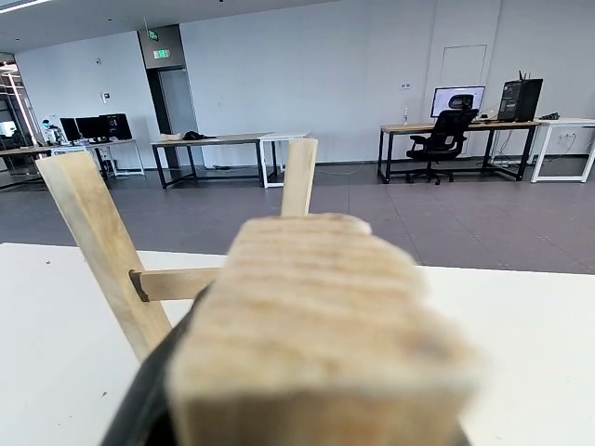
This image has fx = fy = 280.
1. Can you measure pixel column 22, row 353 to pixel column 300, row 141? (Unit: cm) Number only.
40.1
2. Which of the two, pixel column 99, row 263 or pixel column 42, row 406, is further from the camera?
pixel column 42, row 406
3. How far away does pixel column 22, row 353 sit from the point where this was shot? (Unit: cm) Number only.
31.7
